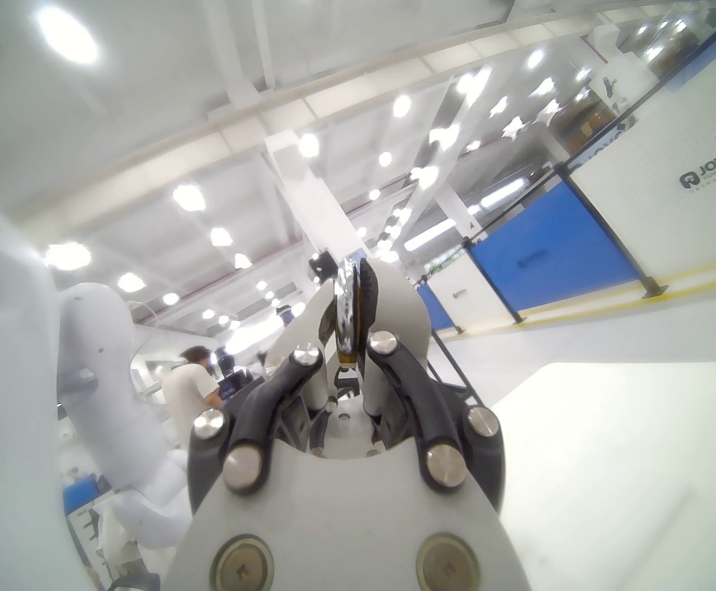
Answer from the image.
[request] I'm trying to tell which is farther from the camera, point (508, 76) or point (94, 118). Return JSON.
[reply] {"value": "point (508, 76)"}
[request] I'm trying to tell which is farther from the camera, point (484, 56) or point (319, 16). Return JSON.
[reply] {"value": "point (484, 56)"}
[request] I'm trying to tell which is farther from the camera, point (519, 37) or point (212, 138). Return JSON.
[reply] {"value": "point (519, 37)"}
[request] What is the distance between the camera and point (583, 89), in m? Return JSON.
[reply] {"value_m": 4.7}
